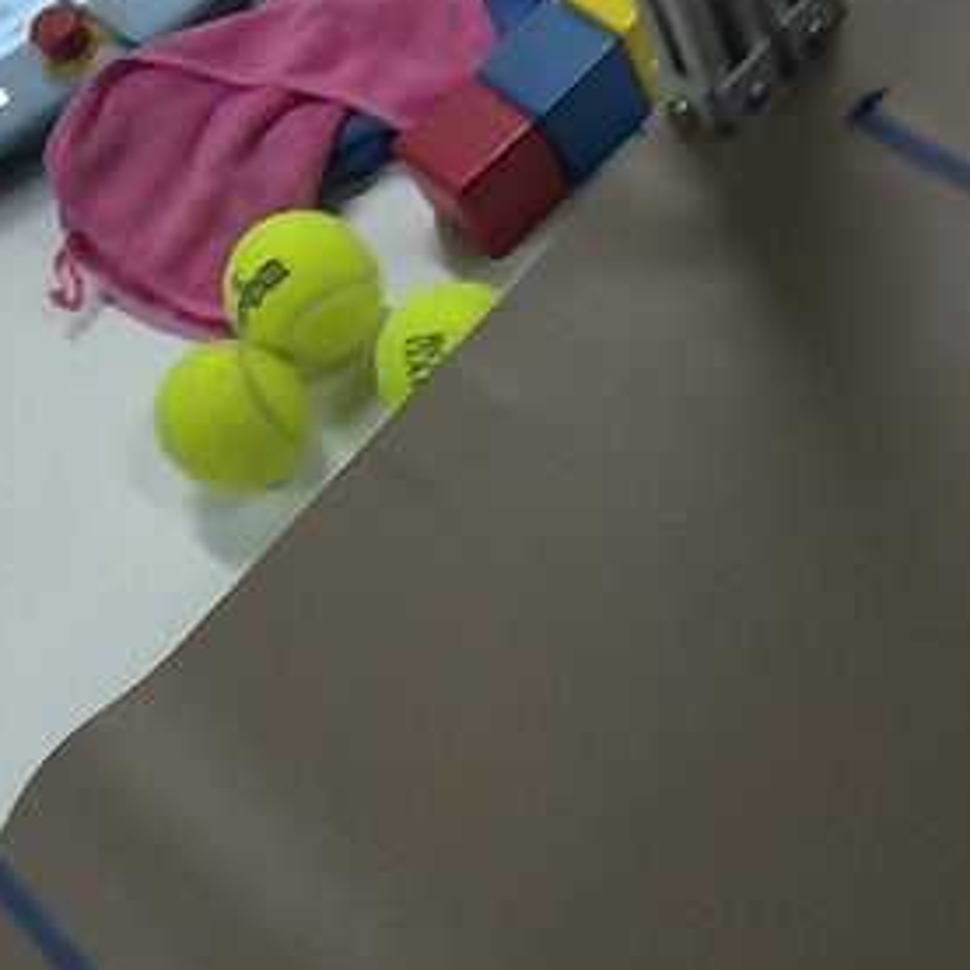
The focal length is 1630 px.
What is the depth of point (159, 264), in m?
0.769
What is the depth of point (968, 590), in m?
0.485
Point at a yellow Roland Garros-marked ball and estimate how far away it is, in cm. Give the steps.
Pixel: (418, 327)
Opposite edges: (375, 379), (474, 280)
Size in the image = sqrt((474 - 375)**2 + (379 - 280)**2) = 140 px
Real size ~ 5.7 cm
Depth = focal length * real size / size in the image = 1630 * 5.7 / 140 = 66.4 cm
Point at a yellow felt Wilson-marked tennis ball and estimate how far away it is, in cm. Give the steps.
Pixel: (302, 292)
Opposite edges: (239, 246), (377, 329)
Size in the image = sqrt((377 - 239)**2 + (329 - 246)**2) = 161 px
Real size ~ 6.6 cm
Depth = focal length * real size / size in the image = 1630 * 6.6 / 161 = 66.8 cm
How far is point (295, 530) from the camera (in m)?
0.570
